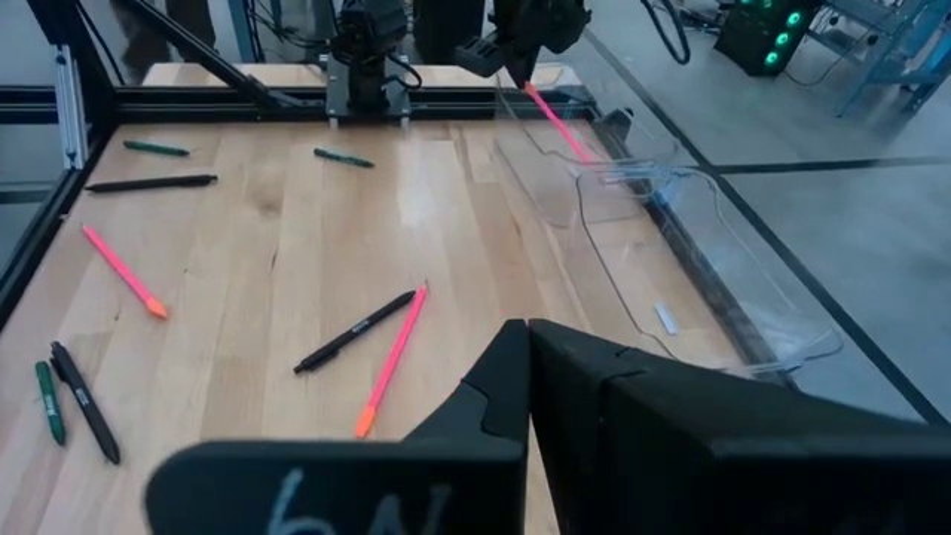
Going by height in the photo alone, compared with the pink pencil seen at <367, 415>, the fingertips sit higher.
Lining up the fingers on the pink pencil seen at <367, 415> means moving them 10.7 centimeters left and 21.6 centimeters down.
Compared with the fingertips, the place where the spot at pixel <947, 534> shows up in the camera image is lower.
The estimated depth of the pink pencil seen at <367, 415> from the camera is 41.8 centimeters.
